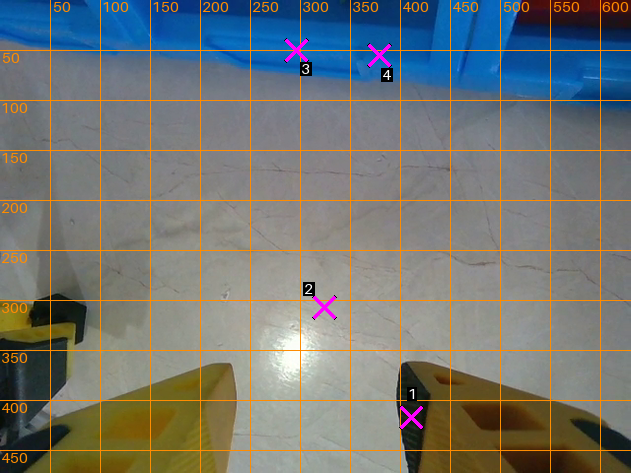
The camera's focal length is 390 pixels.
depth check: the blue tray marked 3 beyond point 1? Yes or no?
Yes.
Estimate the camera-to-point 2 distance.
239 millimeters.
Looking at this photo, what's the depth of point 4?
154 millimeters.
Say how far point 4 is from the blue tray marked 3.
37 millimeters.
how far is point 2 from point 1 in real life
156 millimeters.
